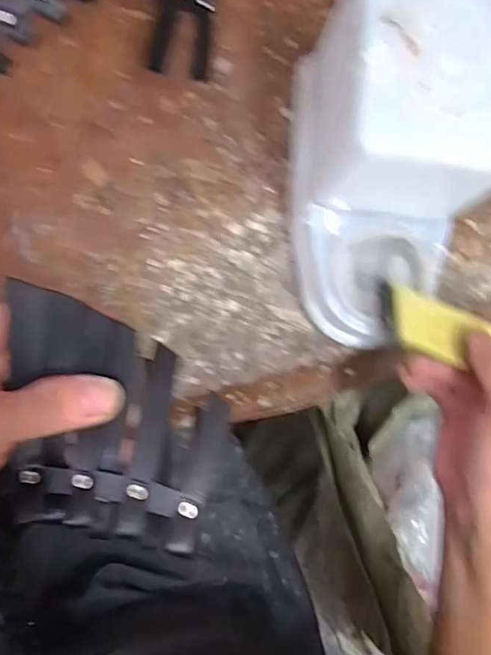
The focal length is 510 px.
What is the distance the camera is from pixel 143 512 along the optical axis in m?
0.222

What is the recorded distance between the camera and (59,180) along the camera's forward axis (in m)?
0.353

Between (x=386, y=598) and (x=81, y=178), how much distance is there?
44.7 centimetres

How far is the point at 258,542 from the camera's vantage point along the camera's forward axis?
46.6cm

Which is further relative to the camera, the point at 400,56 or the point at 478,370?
the point at 478,370

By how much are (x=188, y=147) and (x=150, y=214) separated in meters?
0.055

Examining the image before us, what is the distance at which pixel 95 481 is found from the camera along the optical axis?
0.736 feet

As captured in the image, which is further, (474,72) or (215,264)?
(215,264)

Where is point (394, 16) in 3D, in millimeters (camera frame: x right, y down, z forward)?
(76, -157, 272)

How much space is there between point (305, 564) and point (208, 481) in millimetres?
403

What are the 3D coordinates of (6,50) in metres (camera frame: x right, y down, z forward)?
(-0.157, -0.181, 0.353)

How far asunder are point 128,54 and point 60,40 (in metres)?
0.045

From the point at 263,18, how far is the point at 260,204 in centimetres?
13.5

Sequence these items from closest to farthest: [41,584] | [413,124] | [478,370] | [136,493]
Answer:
[136,493] → [413,124] → [478,370] → [41,584]

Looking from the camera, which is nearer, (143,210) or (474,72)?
(474,72)

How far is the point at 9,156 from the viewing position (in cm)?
34.8

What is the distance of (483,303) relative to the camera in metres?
0.391

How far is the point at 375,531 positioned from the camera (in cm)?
48.9

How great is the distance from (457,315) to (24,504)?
269 mm

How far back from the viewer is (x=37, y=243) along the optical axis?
0.348 m

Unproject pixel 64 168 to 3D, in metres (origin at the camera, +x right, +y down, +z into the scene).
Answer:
(-0.122, -0.106, 0.355)

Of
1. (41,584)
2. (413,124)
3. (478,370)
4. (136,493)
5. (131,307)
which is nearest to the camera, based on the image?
(136,493)

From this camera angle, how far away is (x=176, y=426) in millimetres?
429
